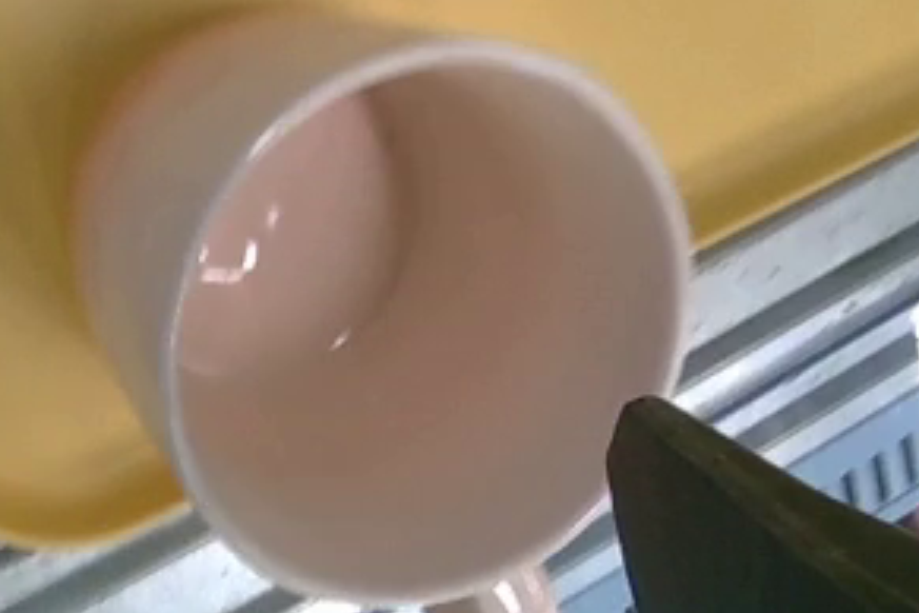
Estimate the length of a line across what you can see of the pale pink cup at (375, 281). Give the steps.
Physical size ~ 8.0 cm
Endpoints: (257, 567), (476, 38)
Size in pixels = sqrt((476 - 257)**2 + (567 - 38)**2) = 573 px
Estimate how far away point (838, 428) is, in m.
0.346
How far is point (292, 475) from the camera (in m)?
0.219
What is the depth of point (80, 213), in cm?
23.2
